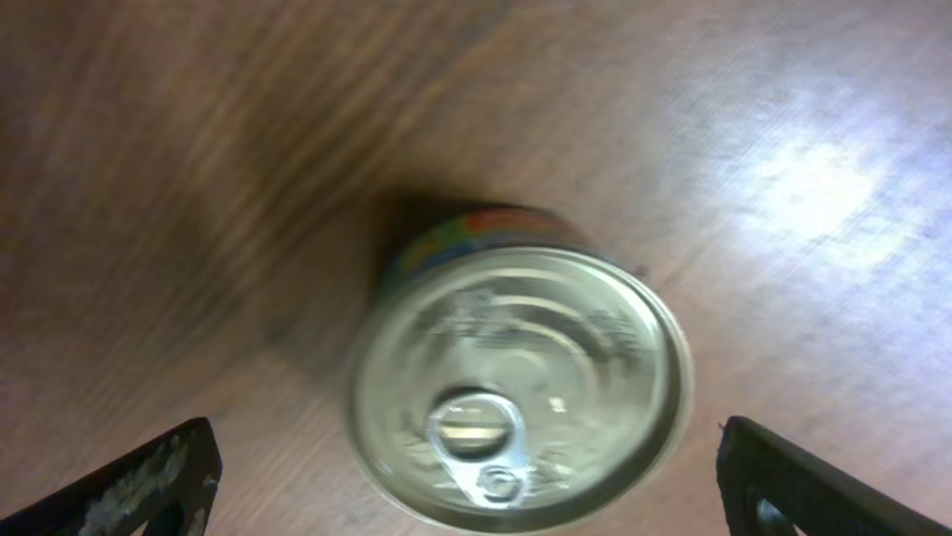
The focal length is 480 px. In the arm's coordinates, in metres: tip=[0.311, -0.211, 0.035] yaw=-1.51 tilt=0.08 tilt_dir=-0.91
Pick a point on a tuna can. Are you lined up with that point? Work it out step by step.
Tuna can: at (521, 389)
Where the gripper would land: (467, 400)
Offset right in the image ≈ 0.012 m
Offset up in the image ≈ 0.002 m
Image right, in the arm's axes = (cos(yaw), sin(yaw)) = (cos(-1.51), sin(-1.51)) = (0.061, -0.998)
Image up, in the arm's axes = (-sin(yaw), cos(yaw)) = (0.998, 0.061)
Move = offset right · image right + offset up · image up = 0.012 · (0.061, -0.998) + 0.002 · (0.998, 0.061) = (0.003, -0.012) m
Goal = tip + move = (0.311, -0.211) + (0.003, -0.012) = (0.314, -0.223) m
Distance to move = √(0.003² + (-0.012)²) = 0.012 m
Lined up (within 0.02 m)? 0.012 < 0.02, so yes
